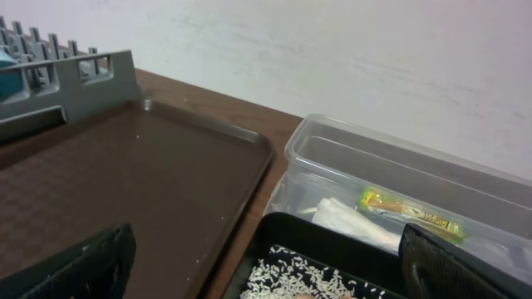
**Ignoring left-right and up-down, how far ahead of the fingers along the tool axis is the brown tray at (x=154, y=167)? Give it in centimetres. Digits only.**
25.5

**Looking at the gripper, is the brown tray off to its left or its right?**
left

